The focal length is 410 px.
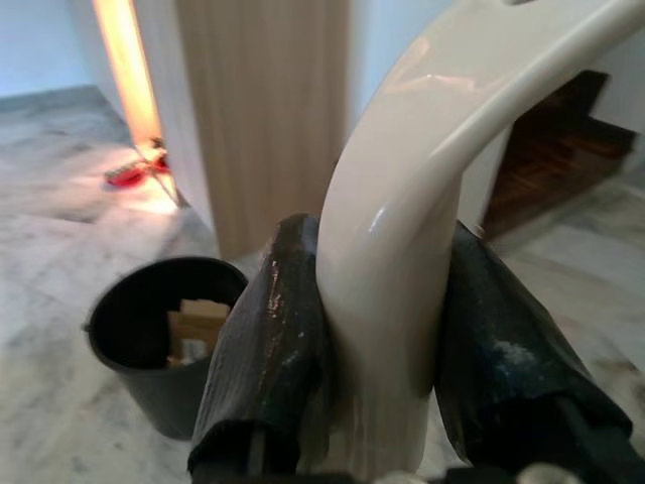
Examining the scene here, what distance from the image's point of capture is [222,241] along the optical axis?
1150 millimetres

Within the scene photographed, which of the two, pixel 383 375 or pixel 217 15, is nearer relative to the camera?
pixel 383 375

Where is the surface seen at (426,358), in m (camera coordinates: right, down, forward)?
(0.018, 0.021, 0.068)

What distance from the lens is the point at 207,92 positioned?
36.13 inches

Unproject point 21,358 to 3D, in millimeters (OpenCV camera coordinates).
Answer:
(-679, 280, 925)

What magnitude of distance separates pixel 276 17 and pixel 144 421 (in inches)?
35.77

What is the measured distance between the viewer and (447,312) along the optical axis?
6.5 centimetres

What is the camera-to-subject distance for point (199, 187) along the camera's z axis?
1.108 meters

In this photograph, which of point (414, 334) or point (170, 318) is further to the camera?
point (170, 318)

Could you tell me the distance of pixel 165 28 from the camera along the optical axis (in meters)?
0.903

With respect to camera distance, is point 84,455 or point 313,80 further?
point 313,80

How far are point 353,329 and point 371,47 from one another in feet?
3.400

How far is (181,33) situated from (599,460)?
955 millimetres

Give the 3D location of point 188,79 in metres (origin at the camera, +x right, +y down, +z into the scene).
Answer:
(-0.288, -0.339, 0.887)

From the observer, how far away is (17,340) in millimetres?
963

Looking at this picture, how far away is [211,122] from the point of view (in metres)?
0.955

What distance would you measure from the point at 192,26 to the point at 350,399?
3.077 feet

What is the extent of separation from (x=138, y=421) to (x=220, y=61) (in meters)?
0.782

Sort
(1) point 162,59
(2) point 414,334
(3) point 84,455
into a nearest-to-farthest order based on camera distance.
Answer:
(2) point 414,334
(3) point 84,455
(1) point 162,59

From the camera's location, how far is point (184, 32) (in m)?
0.840

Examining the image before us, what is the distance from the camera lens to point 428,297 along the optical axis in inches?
2.39

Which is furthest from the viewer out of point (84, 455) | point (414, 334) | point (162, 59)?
point (162, 59)
